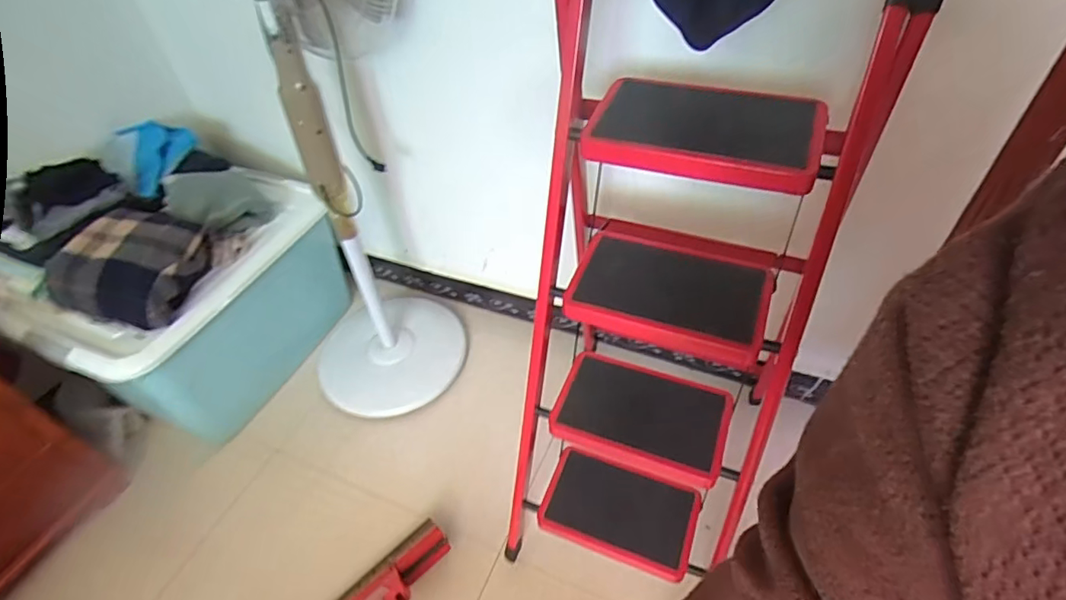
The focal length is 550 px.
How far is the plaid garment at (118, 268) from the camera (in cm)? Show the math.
Endpoints: (44, 268), (212, 268)
Physical span: about 34.1 cm
Span in the image = 212 - 44 = 168 px
Depth = focal length * physical span / span in the image = 550 * 34.1 / 168 = 111.6 cm
